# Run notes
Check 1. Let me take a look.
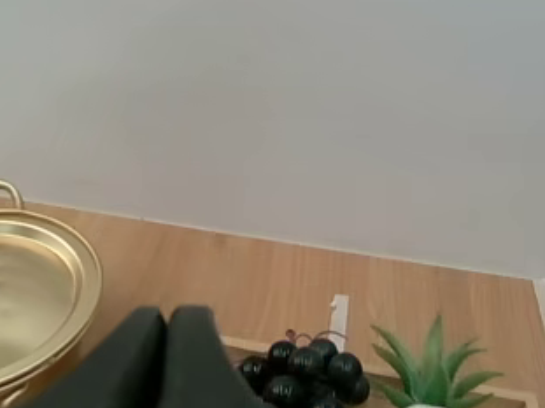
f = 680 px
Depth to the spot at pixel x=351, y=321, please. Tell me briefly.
Approximately 53.4 centimetres.
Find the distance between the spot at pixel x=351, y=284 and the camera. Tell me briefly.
Depth: 57.2 centimetres.
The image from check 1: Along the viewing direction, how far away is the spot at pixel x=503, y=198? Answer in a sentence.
It's roughly 55.3 centimetres from the lens.
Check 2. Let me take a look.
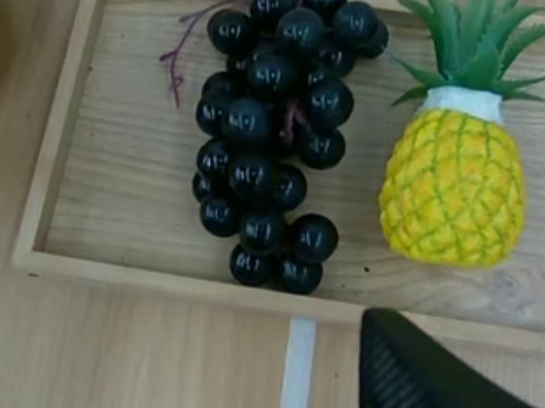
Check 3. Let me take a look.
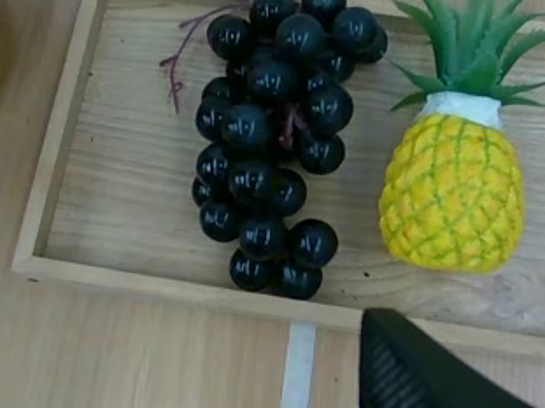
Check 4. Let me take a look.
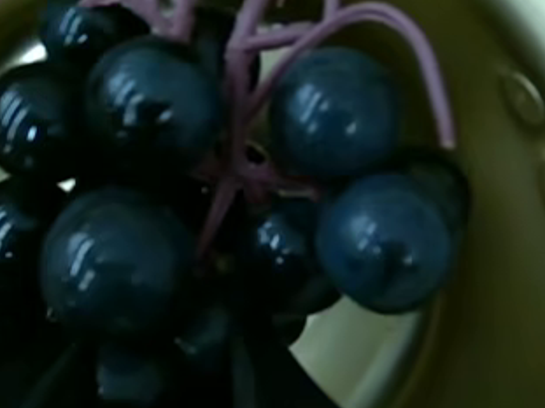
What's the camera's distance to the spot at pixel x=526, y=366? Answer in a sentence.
It's about 12.1 centimetres away.
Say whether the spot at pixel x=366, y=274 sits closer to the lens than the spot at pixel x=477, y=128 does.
Yes.
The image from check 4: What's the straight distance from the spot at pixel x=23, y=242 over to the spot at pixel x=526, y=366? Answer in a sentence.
My estimate is 8.8 centimetres.
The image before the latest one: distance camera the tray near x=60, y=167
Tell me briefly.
Depth: 32.4 centimetres.
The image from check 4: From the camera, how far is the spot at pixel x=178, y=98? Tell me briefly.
Roughly 9.8 centimetres.
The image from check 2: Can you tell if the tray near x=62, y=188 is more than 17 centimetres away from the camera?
Yes.
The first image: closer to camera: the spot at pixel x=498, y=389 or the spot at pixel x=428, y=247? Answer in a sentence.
The spot at pixel x=498, y=389 is nearer.
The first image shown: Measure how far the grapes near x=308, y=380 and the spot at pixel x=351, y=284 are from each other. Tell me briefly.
Estimated: 17.5 centimetres.
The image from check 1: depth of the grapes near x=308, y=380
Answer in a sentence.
I'd say 40.7 centimetres.
